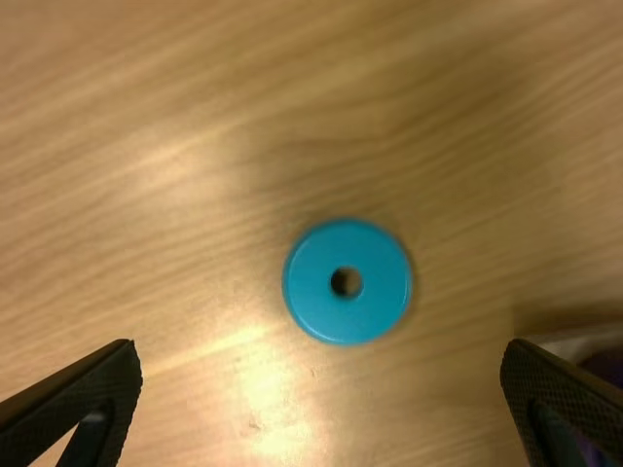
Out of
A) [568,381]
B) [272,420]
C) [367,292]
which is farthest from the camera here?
[272,420]

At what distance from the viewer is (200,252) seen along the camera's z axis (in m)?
0.203

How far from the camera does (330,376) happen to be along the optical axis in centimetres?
19.9

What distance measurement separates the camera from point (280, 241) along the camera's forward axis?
201 millimetres

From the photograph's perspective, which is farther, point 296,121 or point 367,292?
point 296,121

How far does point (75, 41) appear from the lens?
0.207 m

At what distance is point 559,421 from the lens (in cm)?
6.5

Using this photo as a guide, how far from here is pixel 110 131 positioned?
206 mm

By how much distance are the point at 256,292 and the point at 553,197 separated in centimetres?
16.1

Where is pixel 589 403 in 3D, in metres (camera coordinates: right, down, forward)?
(0.044, 0.028, 0.061)

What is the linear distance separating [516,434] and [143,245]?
0.218 metres

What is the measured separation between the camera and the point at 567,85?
0.635ft

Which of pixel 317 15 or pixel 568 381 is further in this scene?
pixel 317 15

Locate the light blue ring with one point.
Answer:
(313, 284)

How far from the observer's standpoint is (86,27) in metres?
0.207

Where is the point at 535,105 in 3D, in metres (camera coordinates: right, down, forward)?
(0.114, -0.065, 0.194)

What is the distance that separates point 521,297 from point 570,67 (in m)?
0.121

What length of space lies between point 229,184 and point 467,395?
166 mm
